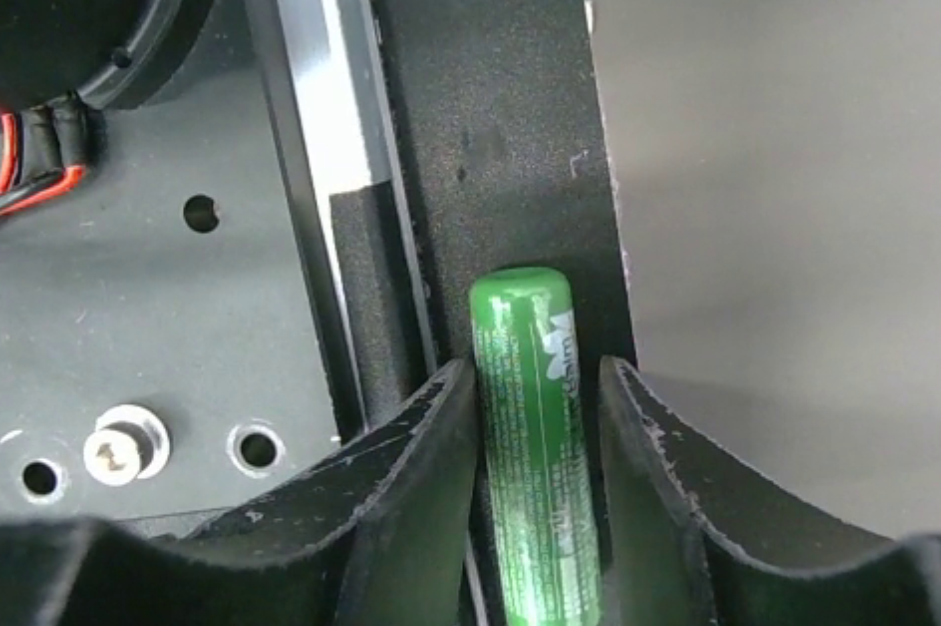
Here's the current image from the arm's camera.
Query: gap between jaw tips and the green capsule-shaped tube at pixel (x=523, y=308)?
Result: about 23 mm
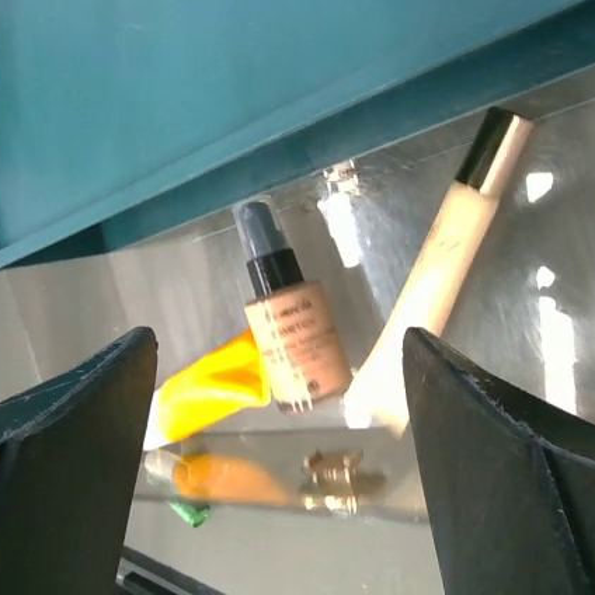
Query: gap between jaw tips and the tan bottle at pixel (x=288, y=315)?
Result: about 95 mm
